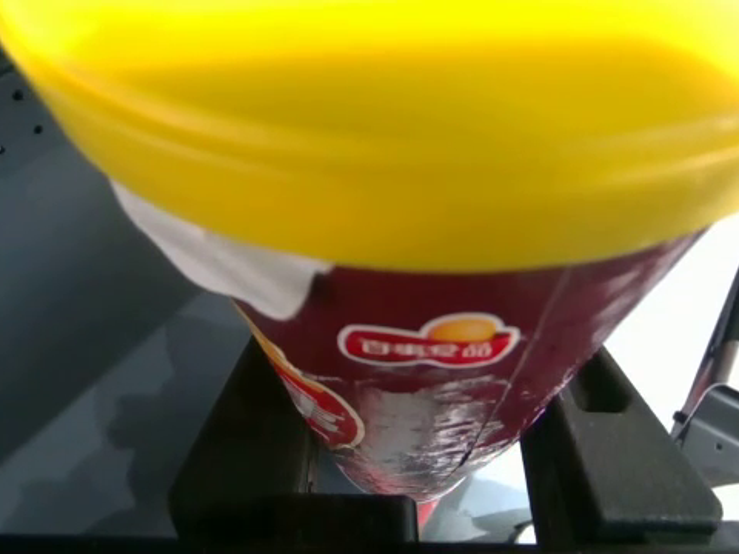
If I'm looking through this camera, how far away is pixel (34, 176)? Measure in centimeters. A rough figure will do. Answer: 30 centimeters
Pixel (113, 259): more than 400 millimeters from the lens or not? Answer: no
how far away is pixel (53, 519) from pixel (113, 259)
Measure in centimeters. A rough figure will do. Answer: 13 centimeters
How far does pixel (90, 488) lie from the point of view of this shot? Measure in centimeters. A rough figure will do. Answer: 21 centimeters
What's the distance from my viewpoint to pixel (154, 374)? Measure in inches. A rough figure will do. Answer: 10 inches
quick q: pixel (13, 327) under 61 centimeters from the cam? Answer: yes
